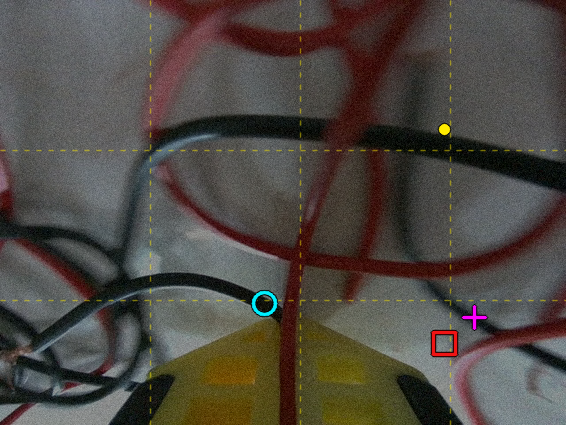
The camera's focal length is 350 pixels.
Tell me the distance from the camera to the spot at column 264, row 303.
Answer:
8.2 centimetres
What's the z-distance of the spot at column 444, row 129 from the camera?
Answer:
6.4 centimetres
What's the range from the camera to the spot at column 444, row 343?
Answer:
8.8 centimetres
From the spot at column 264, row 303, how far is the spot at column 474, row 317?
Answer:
5.0 centimetres
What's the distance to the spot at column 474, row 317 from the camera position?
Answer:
8.2 centimetres
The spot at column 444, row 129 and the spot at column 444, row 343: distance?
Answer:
5.6 centimetres
